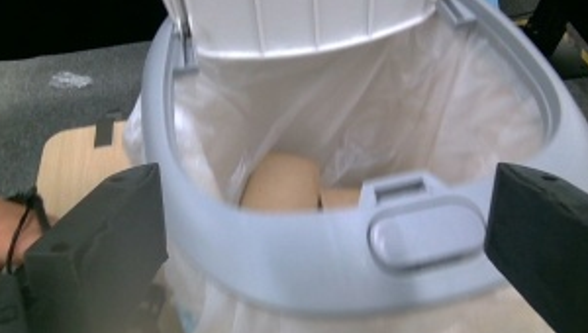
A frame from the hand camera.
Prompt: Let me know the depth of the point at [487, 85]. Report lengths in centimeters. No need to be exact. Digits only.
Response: 23

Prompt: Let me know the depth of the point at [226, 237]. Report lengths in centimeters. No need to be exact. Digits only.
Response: 15

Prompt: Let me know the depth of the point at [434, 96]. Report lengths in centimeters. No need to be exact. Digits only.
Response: 28

